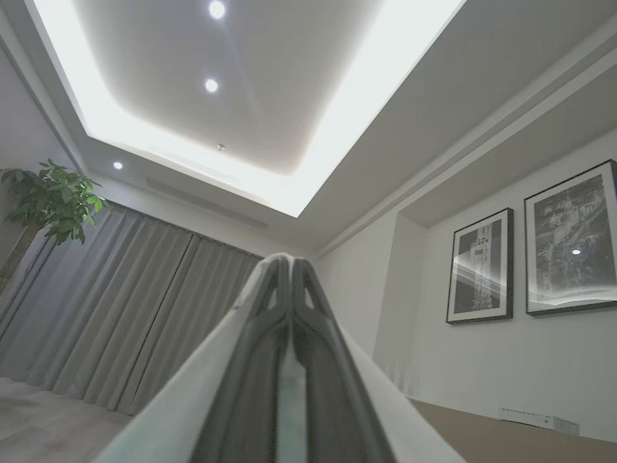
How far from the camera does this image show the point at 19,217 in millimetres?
2558

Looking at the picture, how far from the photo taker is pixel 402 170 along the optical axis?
7.838ft

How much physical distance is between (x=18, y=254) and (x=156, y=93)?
1.86 m

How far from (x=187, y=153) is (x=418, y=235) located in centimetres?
232.6

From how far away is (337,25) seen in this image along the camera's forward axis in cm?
172.0

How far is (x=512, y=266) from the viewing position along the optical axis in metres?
1.61

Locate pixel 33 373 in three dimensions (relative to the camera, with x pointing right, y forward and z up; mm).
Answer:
(-2688, 2755, -1390)

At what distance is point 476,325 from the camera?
1672mm

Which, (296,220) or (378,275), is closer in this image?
(378,275)

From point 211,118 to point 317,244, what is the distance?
191.6 centimetres

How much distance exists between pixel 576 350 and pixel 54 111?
12.689 feet

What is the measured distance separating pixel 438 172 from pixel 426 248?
0.59 m

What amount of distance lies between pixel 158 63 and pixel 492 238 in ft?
8.17

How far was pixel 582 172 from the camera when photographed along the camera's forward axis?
4.700 feet

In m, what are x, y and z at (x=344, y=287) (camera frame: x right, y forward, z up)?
(0.324, 2.887, -0.517)

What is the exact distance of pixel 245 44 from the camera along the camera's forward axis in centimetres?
194.9

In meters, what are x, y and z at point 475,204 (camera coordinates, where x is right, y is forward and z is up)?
(1.080, 2.088, 0.172)

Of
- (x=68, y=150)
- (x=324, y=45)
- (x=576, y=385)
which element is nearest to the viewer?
(x=576, y=385)

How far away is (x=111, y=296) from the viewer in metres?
3.26

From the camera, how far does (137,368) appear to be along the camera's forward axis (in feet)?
10.22

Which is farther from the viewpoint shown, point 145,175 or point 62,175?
point 145,175

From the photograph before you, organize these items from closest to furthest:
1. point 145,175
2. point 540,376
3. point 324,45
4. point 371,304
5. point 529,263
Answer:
point 540,376 < point 529,263 < point 324,45 < point 371,304 < point 145,175
